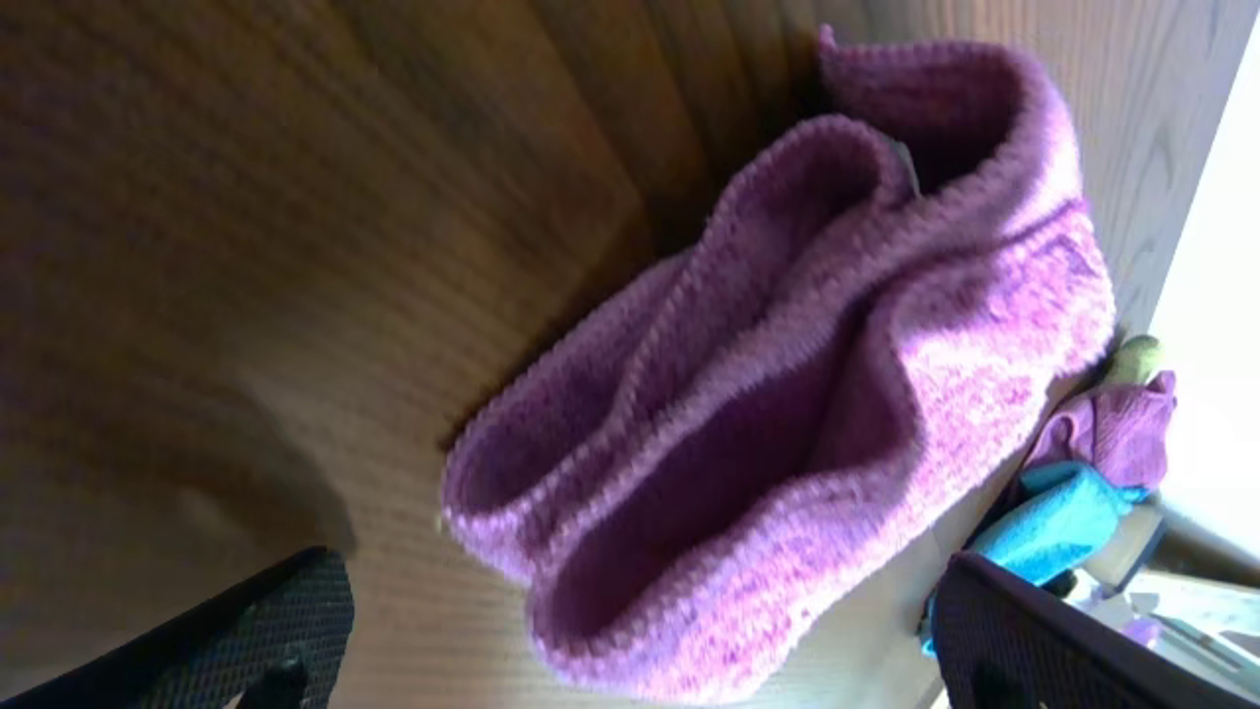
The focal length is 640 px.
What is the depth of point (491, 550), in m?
0.101
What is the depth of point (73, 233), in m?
0.062
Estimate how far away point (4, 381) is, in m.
0.064
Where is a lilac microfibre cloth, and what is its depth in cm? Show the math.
Position in the image: (768, 412)
Endpoints: (543, 658), (1054, 90)
Size in the image = √((1054 - 543)² + (658 - 90)²) = 764 px
Physical size ≈ 10.5 cm
Depth = focal length · physical size / size in the image = 640 · 10.5 / 764 = 8.8 cm
